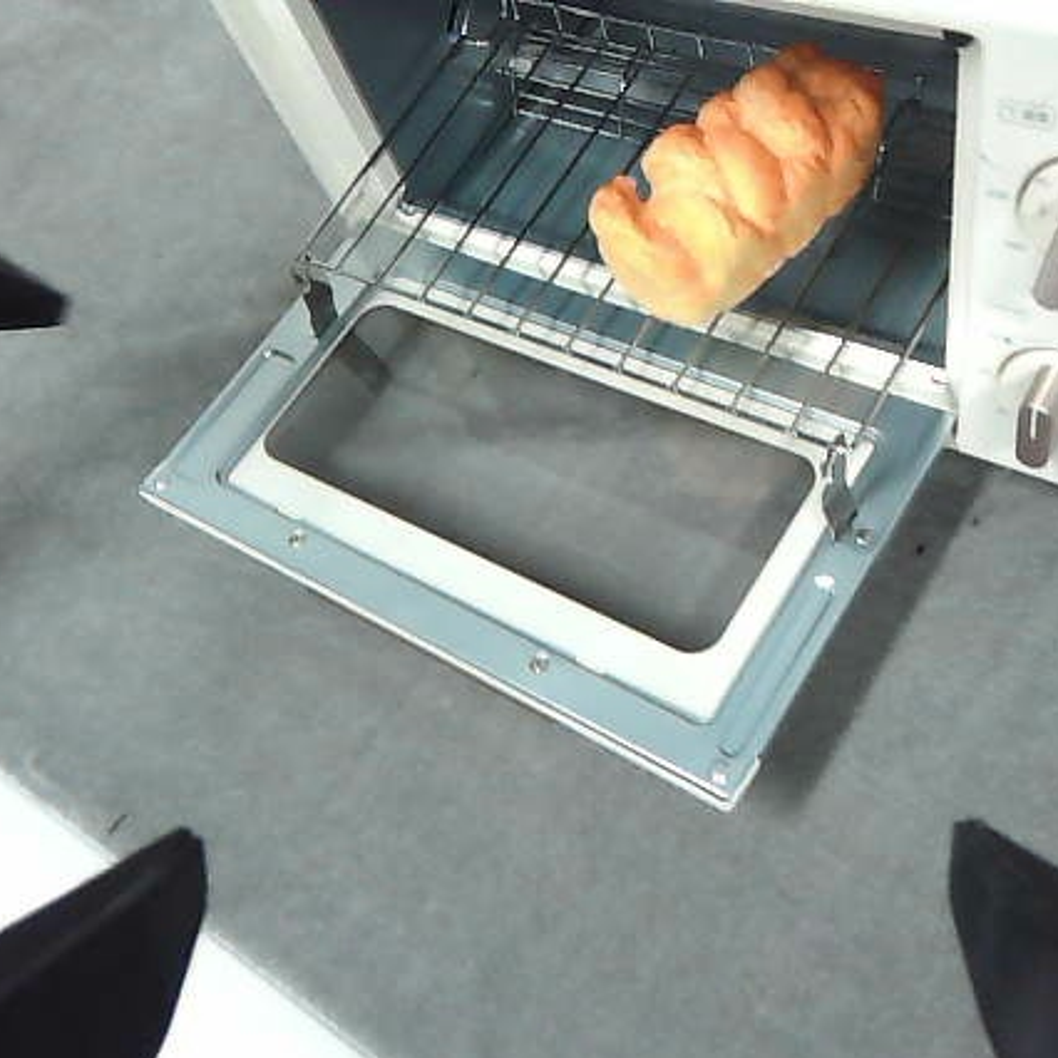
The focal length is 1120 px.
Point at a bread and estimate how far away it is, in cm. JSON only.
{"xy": [746, 180], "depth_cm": 36.0}
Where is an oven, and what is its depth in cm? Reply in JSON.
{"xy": [619, 510], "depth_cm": 46.8}
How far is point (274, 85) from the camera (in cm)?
46.3
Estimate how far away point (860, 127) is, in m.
0.375
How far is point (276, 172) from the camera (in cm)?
62.1
